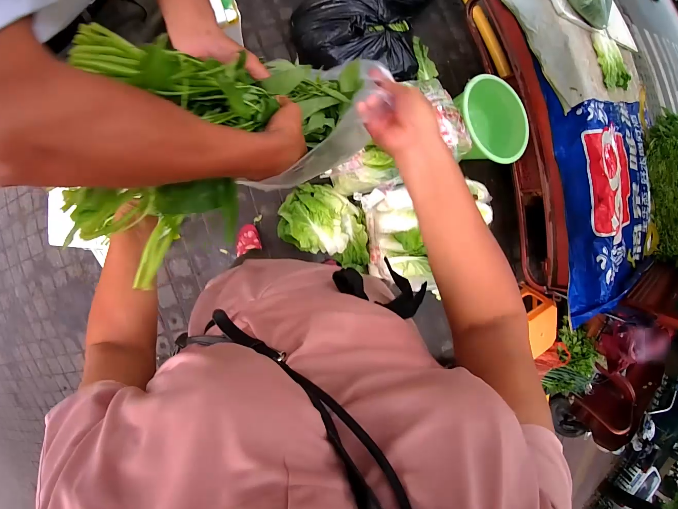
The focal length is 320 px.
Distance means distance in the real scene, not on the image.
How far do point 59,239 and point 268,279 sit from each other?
47.16 inches

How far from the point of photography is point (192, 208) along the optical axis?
27.7 cm

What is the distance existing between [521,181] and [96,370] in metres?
1.473

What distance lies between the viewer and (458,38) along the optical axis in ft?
3.974

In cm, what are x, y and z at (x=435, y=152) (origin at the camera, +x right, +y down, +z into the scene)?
(10.2, -10.2, 30.1)

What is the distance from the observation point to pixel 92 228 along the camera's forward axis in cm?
20.0

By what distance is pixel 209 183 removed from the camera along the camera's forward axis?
0.957ft

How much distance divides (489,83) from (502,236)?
70.5 cm

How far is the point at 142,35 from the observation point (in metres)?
0.385

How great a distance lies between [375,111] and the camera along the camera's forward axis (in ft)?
1.108

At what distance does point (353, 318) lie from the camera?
11.16 inches

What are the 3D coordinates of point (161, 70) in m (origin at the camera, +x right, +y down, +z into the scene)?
(-0.117, -0.126, 0.162)

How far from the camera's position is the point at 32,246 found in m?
0.914

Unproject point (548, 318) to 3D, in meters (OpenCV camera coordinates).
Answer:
(0.940, 0.284, 1.150)

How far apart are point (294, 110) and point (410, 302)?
0.253 metres

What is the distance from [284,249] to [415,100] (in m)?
0.982

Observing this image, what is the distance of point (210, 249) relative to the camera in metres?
1.129
